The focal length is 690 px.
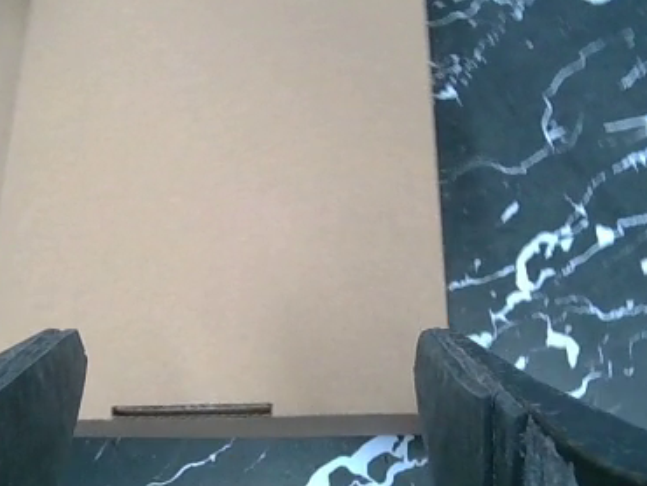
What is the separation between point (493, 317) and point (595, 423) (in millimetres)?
206

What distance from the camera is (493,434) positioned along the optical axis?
99 millimetres

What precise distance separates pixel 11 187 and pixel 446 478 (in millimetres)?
242

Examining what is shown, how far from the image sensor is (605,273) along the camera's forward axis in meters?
0.288

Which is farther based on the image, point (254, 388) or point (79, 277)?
point (79, 277)

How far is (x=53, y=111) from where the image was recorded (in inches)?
11.80

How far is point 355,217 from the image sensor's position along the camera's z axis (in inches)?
9.91

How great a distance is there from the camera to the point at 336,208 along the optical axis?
0.254 m

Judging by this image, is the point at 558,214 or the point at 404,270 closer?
the point at 404,270

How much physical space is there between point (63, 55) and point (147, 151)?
73 millimetres

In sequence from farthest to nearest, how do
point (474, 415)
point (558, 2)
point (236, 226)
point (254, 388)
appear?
point (558, 2) → point (236, 226) → point (254, 388) → point (474, 415)

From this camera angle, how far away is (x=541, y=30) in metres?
0.334

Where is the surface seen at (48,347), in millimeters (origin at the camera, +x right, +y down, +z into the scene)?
(-50, 19, 121)

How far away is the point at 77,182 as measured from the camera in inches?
11.14

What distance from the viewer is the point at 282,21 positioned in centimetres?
29.0

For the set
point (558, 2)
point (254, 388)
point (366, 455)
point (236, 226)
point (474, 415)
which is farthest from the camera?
point (558, 2)

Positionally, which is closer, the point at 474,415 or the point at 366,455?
the point at 474,415

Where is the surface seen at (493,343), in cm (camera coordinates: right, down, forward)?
(7.0, 4.2, 28.7)

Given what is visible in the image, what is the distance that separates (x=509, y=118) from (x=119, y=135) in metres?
0.175

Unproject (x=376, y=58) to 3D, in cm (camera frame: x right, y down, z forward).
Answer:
(2.1, -7.2, 27.4)

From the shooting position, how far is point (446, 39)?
1.126 feet

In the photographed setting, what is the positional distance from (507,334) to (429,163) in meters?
0.084

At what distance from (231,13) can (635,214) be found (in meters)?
0.191
